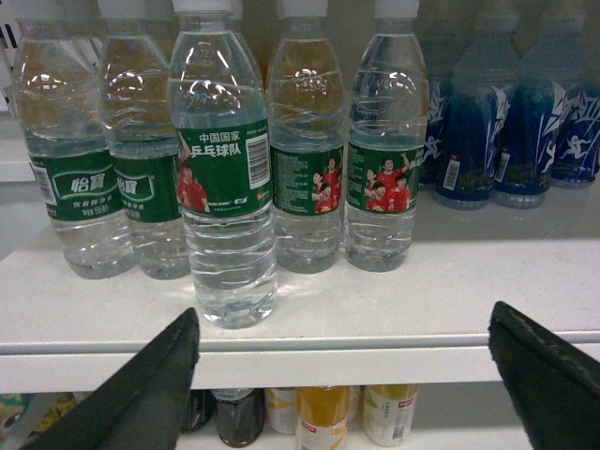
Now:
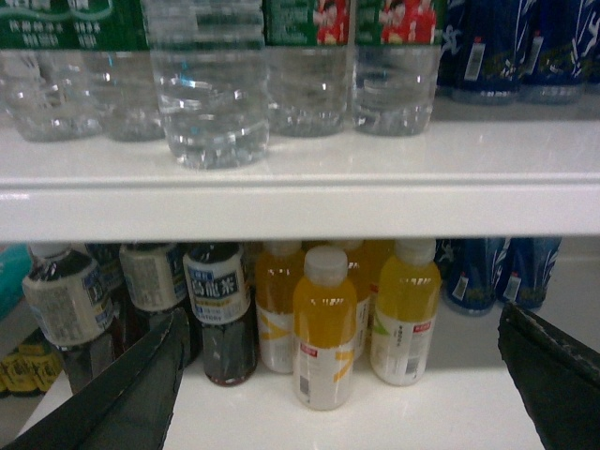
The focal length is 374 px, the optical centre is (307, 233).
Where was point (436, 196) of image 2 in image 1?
[406, 354]
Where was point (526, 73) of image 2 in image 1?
[496, 181]
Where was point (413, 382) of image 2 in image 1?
[400, 444]
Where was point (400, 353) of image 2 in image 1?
[387, 423]
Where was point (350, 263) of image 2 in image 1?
hidden
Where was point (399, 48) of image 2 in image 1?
[381, 214]
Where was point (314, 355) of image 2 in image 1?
[313, 431]
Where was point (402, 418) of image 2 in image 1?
out of view
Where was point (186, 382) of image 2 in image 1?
[201, 443]
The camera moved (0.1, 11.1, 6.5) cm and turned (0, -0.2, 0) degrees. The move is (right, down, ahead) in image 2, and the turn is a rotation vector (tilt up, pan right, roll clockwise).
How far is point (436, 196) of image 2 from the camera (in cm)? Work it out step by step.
In image 1: (406, 354)
Lens distortion: small
Corrected for the turn = (406, 354) rotated by (0, 0.2, 0) degrees = (407, 354)
Disparity in y = 354 − 196 = 158 px
Pixels from centre = 354 − 233 = 121 px
Depth = (focal length × move down − pixels from centre × move ahead) / disparity = (374 × 11.1 − 121 × 6.5) / 158 = (4151.4 − 786.5) / 158 = 3364.9 / 158 = 21.3 cm
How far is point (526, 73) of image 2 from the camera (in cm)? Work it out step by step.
In image 1: (496, 181)
Lens distortion: small
Corrected for the turn = (496, 181) rotated by (0, 0.2, 0) degrees = (498, 181)
Disparity in y = 181 − 73 = 108 px
Pixels from centre = 181 − 233 = -52 px
Depth = (focal length × move down − pixels from centre × move ahead) / disparity = (374 × 11.1 − (-52) × 6.5) / 108 = (4151.4 − (-338)) / 108 = 4489.4 / 108 = 41.6 cm
